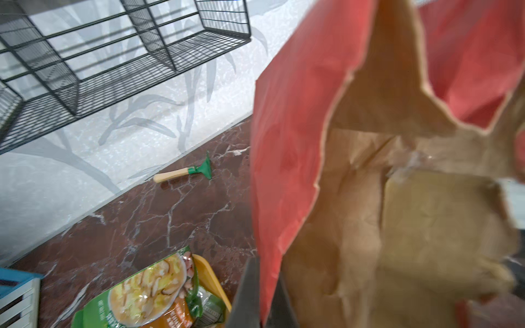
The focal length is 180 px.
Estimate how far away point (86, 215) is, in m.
0.468
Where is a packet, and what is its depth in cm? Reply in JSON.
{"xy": [161, 298], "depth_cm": 27.6}
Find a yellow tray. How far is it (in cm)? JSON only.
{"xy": [208, 280], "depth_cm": 31.6}
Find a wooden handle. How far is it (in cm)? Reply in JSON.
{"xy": [163, 176], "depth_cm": 48.6}
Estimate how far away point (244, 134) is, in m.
0.574
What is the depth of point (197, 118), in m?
0.554
